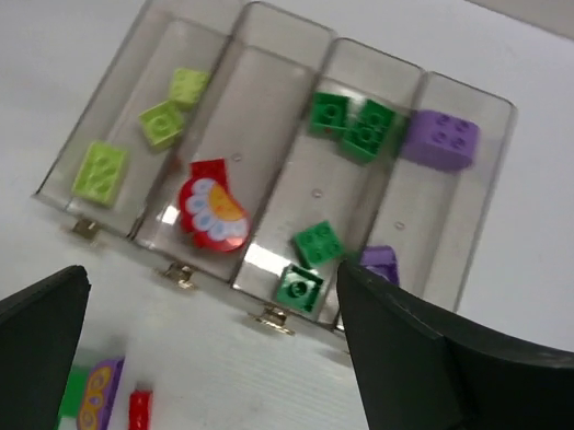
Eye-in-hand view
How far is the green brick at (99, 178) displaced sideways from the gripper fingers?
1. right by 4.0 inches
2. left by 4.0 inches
2. left by 4.0 inches
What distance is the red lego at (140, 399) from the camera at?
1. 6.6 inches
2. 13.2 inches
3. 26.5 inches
2. 13.2 inches
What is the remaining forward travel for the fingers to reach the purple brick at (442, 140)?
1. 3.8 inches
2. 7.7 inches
2. 7.7 inches
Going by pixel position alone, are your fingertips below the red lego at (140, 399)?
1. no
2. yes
1. no
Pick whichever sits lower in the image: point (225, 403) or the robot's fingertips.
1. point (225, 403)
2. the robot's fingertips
1. point (225, 403)
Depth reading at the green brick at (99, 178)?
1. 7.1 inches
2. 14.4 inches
2. 14.4 inches
